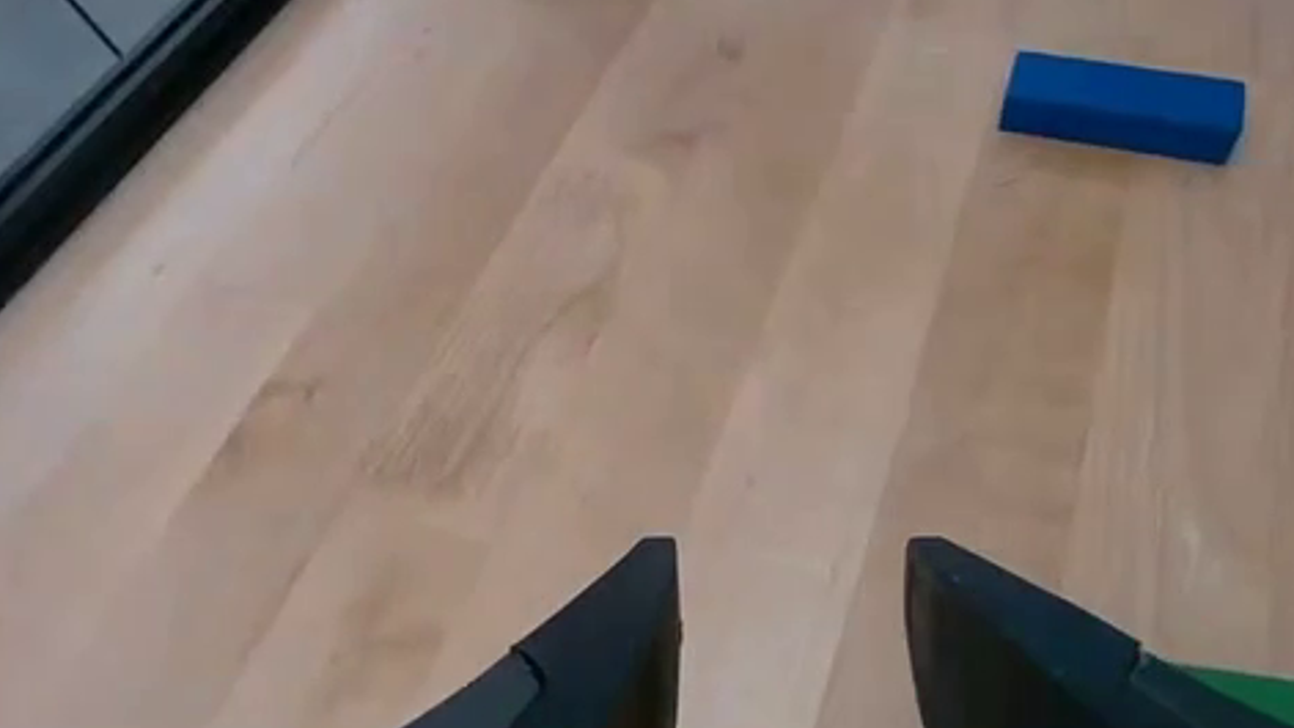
Query: Does the blue block @ <1125, 108> measure less than 3 inches from side to side? (Y/N)
Result: Y
Query: The blue block @ <1125, 108> — depth? Roughly is fine.
Result: approx. 11 inches
Query: Estimate the actual length of the blue block @ <1125, 108>. Roughly is fine.
Result: approx. 3 inches
